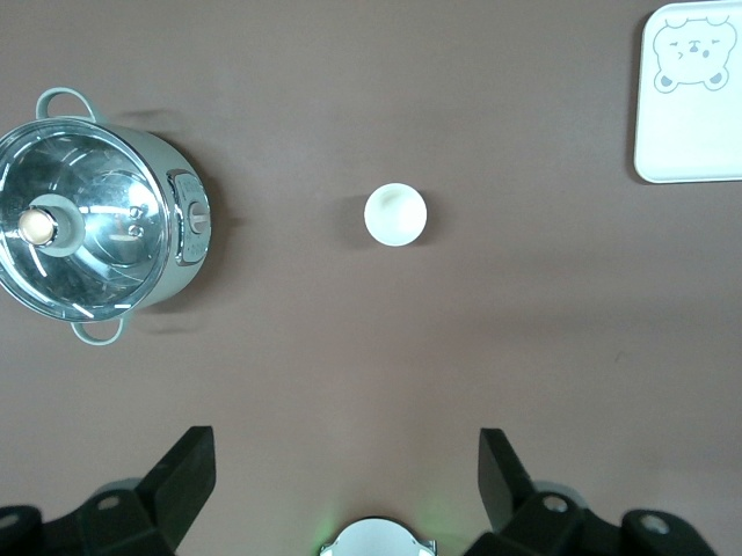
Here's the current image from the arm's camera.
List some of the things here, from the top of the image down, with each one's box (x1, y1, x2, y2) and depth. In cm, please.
- white tray: [634, 0, 742, 183]; 59.1 cm
- electric cooking pot: [0, 88, 211, 345]; 60.0 cm
- white cup: [364, 183, 427, 247]; 57.0 cm

